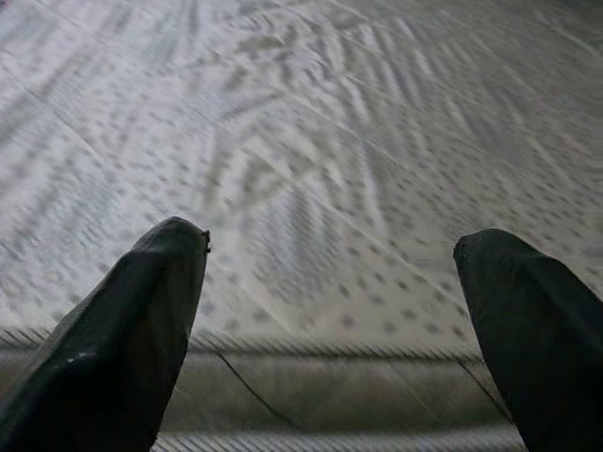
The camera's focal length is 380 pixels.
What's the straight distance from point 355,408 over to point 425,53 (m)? Somewhere around 0.507 m.
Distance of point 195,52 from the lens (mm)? Approximately 440 mm.
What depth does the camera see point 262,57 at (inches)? I'd say 18.0 in.
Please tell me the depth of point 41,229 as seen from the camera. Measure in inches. Depth: 9.7 in.
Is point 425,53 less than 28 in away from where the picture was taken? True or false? true
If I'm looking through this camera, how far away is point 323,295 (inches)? Looks like 9.7 in.
